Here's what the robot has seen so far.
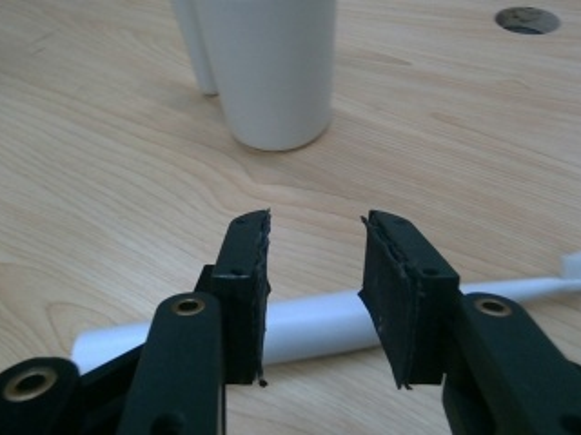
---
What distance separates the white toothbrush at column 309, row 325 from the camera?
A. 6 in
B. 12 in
A
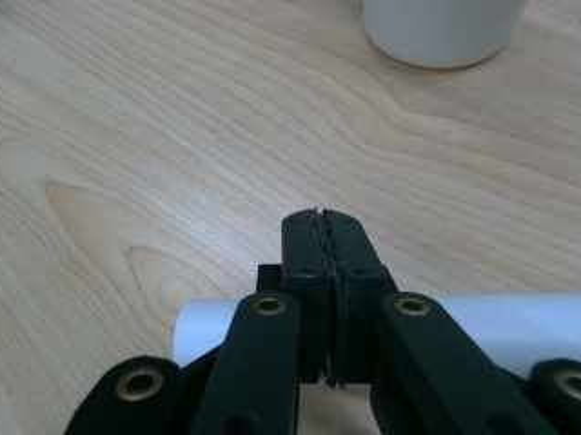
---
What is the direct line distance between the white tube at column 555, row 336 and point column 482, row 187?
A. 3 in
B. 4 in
A
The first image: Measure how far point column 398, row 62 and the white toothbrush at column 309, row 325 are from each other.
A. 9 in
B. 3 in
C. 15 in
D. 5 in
A
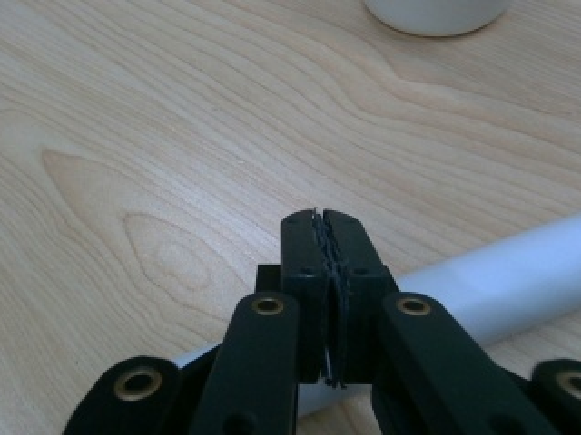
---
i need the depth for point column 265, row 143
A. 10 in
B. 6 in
B
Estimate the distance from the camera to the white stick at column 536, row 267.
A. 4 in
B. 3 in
A
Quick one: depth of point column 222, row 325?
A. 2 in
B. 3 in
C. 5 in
C
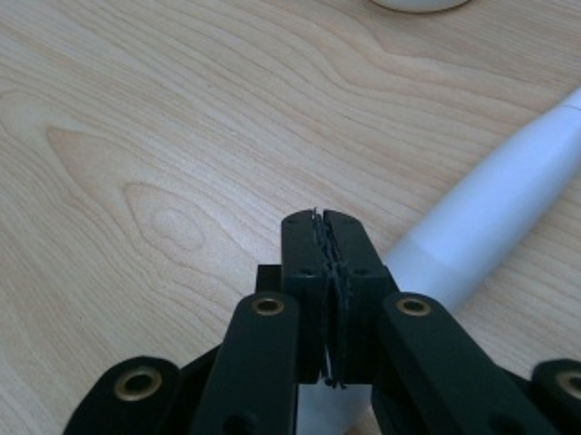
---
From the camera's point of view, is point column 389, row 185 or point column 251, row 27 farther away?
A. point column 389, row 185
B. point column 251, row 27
B
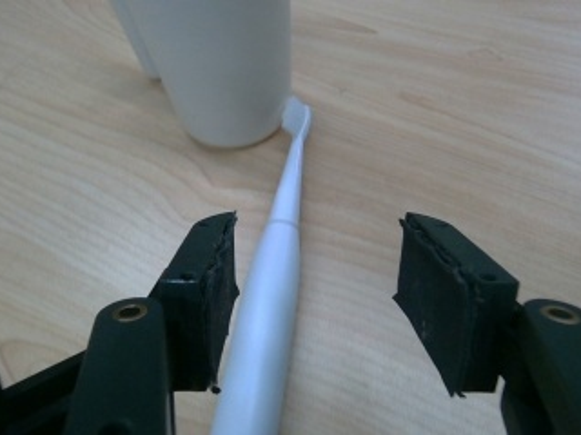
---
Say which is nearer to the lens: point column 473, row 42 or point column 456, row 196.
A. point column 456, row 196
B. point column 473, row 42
A
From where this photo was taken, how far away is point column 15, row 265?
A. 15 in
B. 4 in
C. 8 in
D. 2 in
C
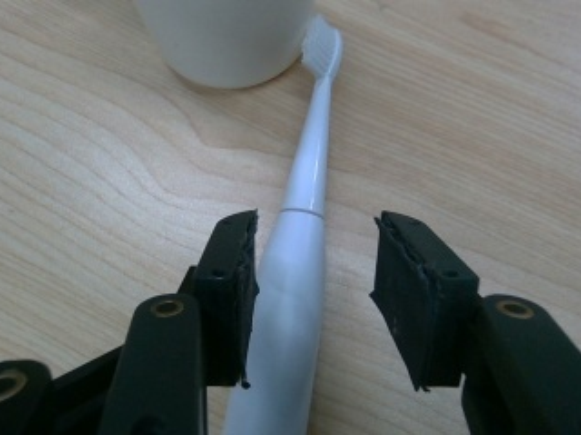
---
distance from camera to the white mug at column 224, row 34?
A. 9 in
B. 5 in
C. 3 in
B
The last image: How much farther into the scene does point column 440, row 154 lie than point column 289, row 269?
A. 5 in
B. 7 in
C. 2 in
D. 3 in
C
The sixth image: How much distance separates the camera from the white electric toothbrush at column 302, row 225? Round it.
5 in
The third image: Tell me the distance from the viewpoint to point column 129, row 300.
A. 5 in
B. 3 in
A
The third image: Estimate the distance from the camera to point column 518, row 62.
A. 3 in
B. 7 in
B
